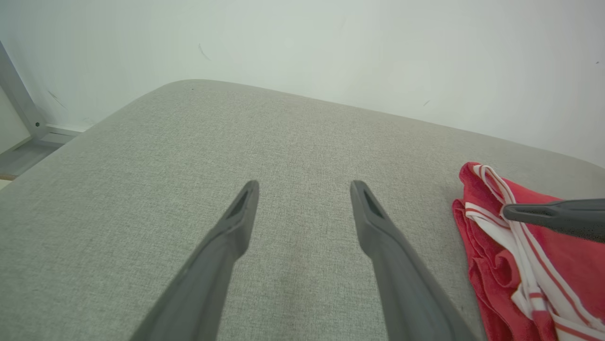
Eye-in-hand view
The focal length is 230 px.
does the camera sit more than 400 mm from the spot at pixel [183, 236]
No
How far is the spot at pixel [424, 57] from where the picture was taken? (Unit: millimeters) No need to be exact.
515 mm
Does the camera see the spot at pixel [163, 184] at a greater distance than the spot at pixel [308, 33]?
No
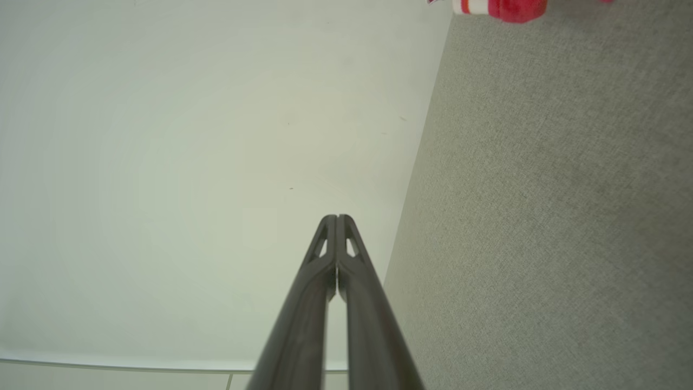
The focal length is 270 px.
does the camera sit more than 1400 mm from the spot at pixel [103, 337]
No
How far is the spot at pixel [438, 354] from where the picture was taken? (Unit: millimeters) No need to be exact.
292 mm
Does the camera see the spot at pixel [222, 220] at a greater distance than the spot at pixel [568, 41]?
Yes
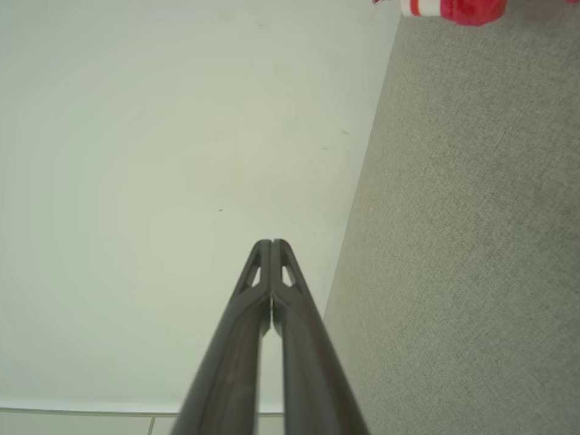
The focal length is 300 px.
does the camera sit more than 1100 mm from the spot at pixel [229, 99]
No
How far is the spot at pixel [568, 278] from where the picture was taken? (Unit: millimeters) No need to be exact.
130 mm
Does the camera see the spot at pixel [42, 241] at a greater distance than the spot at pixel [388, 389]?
Yes
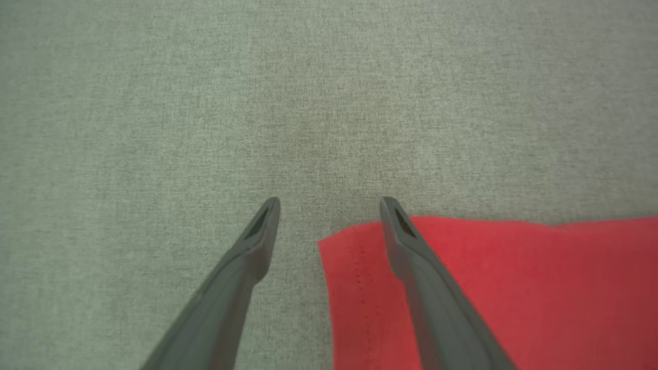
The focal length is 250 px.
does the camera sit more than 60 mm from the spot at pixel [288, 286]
Yes
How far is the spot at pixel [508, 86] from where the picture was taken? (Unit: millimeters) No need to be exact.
112 mm
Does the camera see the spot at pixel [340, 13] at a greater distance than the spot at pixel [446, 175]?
Yes
